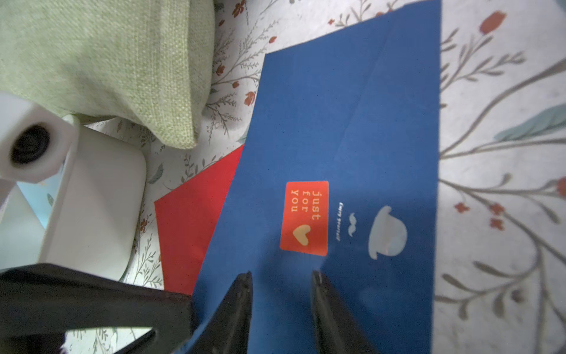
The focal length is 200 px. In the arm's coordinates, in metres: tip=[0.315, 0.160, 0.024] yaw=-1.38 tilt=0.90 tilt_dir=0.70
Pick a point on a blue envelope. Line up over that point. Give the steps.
Blue envelope: pixel (345, 126)
Going straight down, the gripper lands at: (293, 282)
Offset right in the image ≈ 0.033 m
Offset up in the image ≈ 0.077 m
Image right, in the arm's axes = (cos(yaw), sin(yaw)) = (cos(-1.38), sin(-1.38)) = (0.190, -0.982)
Image up, in the arm's axes = (-sin(yaw), cos(yaw)) = (0.982, 0.190)
Move = offset right × image right + offset up × image up = 0.033 × (0.190, -0.982) + 0.077 × (0.982, 0.190) = (0.082, -0.018) m
Target = tip + move = (0.315, 0.160) + (0.082, -0.018) = (0.397, 0.142) m
Distance to move = √(0.082² + (-0.018)²) = 0.084 m
Already lined up (within 0.02 m)? 0.084 ≥ 0.02, so no
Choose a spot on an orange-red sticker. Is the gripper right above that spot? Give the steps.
Orange-red sticker: pixel (305, 213)
Going straight down, the gripper lands at: (293, 282)
Offset right in the image ≈ 0.008 m
Offset up in the image ≈ 0.033 m
Image right, in the arm's axes = (cos(yaw), sin(yaw)) = (cos(-1.38), sin(-1.38)) = (0.190, -0.982)
Image up, in the arm's axes = (-sin(yaw), cos(yaw)) = (0.982, 0.190)
Move = offset right × image right + offset up × image up = 0.008 × (0.190, -0.982) + 0.033 × (0.982, 0.190) = (0.034, -0.002) m
Target = tip + move = (0.315, 0.160) + (0.034, -0.002) = (0.349, 0.158) m
Distance to move = √(0.034² + (-0.002)²) = 0.034 m
Lined up (within 0.02 m)? 0.034 ≥ 0.02, so no
